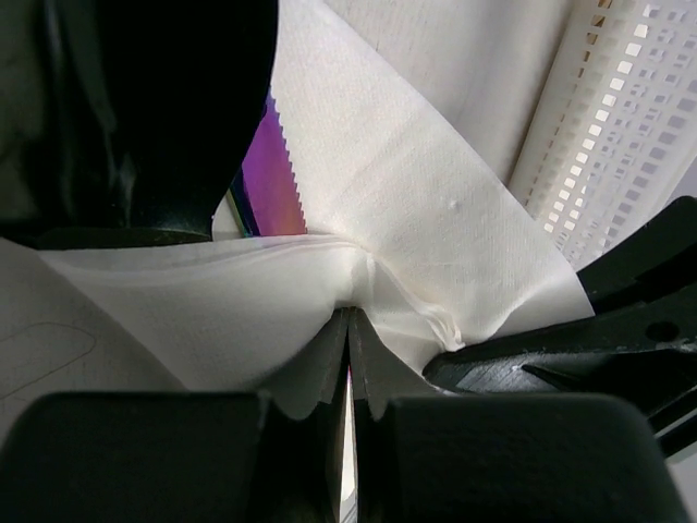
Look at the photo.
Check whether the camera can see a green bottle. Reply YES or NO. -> NO
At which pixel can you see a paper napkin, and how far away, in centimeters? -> x=436, y=208, 14 centimeters
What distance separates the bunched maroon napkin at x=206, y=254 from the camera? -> not in the image
